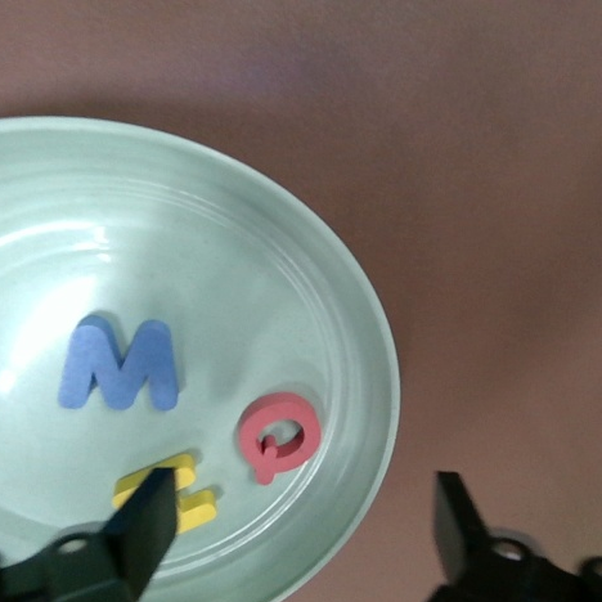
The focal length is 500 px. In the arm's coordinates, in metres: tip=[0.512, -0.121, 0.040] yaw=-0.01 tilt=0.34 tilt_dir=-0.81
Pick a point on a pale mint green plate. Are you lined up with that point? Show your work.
Pale mint green plate: pixel (61, 219)
Going straight down, the gripper lands at: (289, 439)
Error right in the picture: about -0.068 m
Error up in the picture: about 0.091 m
Picture right, in the arm's axes = (cos(yaw), sin(yaw)) = (cos(-0.01), sin(-0.01)) = (1.000, -0.010)
Picture up, in the arm's axes = (-sin(yaw), cos(yaw)) = (0.010, 1.000)
Move = error right * picture right + error up * picture up = -0.068 * (1.000, -0.010) + 0.091 * (0.010, 1.000) = (-0.067, 0.092) m
Target = tip + move = (0.512, -0.121) + (-0.067, 0.092) = (0.445, -0.029) m
Length of the move = sqrt((-0.067)^2 + 0.092^2) = 0.114 m
Lined up (within 0.02 m)? 0.114 >= 0.02, so no
